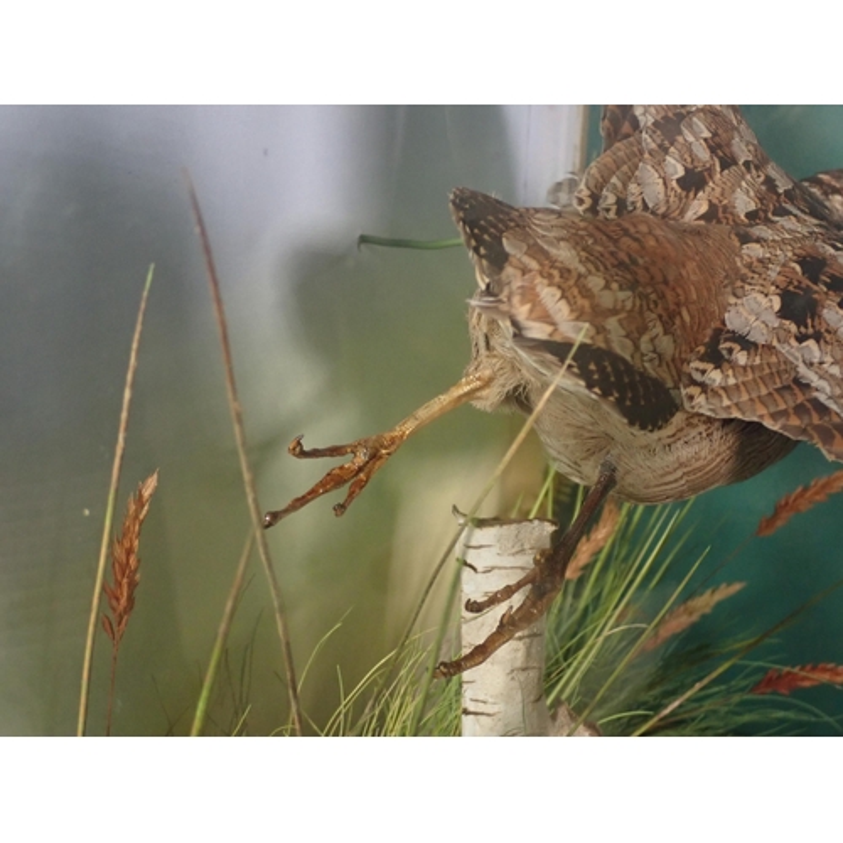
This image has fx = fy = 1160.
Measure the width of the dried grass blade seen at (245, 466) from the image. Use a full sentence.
Side to side, the width of the dried grass blade seen at (245, 466) is about 0.3 centimeters.
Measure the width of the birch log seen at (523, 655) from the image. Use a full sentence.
To grasp the birch log seen at (523, 655), the gripper must open about 2.1 centimeters.
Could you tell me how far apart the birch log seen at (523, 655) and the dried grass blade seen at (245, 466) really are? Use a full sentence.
distance from the birch log seen at (523, 655) to the dried grass blade seen at (245, 466) is roughly 8.7 centimeters
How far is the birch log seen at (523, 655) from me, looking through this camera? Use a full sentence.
Seen from the camera, the birch log seen at (523, 655) lies at a depth of 30.2 centimeters.
